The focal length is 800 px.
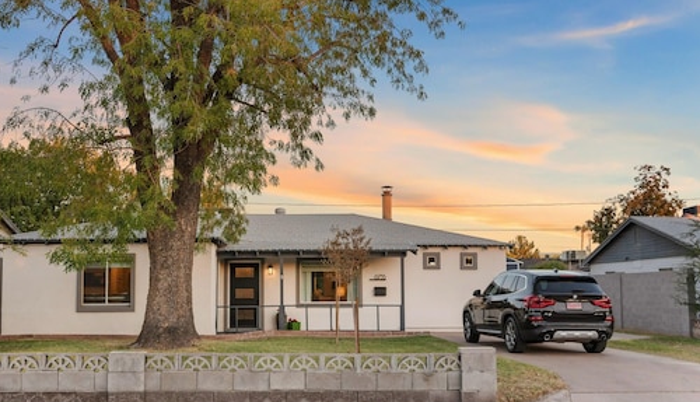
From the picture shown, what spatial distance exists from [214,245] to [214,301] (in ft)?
5.04

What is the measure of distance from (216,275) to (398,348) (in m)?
7.93

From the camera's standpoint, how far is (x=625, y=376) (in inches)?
520

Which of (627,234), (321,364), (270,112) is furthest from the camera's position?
(627,234)

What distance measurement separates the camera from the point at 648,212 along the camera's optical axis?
2007 inches

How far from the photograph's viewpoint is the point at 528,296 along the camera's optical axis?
629 inches

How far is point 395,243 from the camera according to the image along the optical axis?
25.6 metres

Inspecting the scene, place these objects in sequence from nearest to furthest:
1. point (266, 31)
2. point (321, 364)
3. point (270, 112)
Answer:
point (321, 364)
point (266, 31)
point (270, 112)

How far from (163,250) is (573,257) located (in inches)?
1166

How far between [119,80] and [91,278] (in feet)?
30.2

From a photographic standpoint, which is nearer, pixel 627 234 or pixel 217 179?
pixel 217 179

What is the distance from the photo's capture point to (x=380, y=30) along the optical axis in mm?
17243

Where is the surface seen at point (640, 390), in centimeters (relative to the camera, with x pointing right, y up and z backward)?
(421, -274, -1193)

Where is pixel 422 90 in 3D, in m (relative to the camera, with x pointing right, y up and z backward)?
(1.58, 2.43, -17.67)

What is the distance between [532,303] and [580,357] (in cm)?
137

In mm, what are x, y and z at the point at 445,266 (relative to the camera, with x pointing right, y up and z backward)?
(3246, -2230, -27523)

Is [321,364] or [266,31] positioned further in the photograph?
[266,31]

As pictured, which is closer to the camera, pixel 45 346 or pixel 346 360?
pixel 346 360

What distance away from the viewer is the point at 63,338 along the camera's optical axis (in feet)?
66.6

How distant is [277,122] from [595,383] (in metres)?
7.61

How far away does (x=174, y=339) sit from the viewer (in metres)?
14.9

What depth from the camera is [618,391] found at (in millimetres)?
11799

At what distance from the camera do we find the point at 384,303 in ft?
86.8
